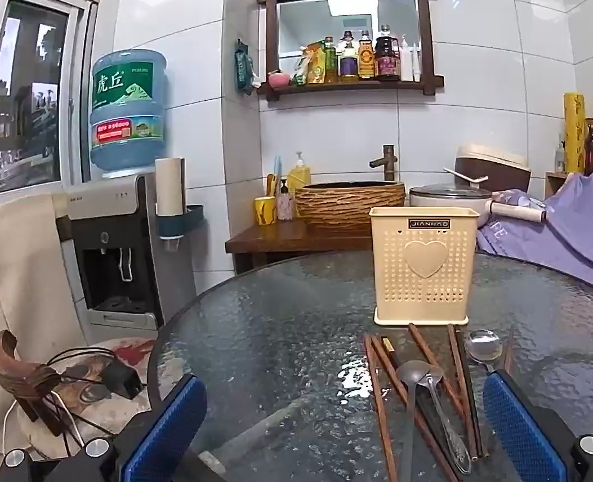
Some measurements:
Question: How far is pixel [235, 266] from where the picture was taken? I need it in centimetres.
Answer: 119.0 cm

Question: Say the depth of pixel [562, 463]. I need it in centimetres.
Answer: 4.9 cm

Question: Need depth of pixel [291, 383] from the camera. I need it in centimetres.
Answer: 34.7 cm

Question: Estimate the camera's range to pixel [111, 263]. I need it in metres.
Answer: 0.998 m

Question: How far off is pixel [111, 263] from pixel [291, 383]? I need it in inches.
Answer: 34.7 in

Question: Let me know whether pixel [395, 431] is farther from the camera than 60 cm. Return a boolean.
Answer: False

